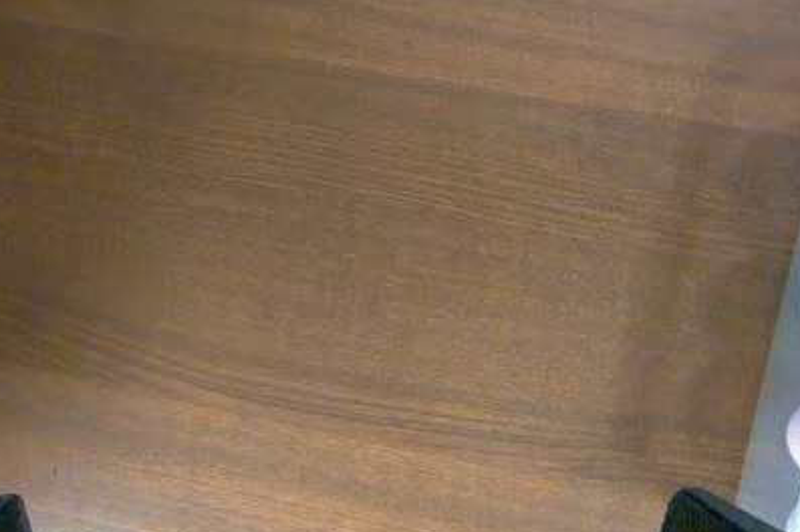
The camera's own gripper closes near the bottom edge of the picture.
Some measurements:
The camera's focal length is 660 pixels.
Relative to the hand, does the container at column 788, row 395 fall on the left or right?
Right.
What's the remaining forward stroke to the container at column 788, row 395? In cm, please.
Approximately 27.4 centimetres.
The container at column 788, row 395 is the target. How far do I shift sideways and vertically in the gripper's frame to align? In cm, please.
Right by 27.5 centimetres, then down by 16.7 centimetres.
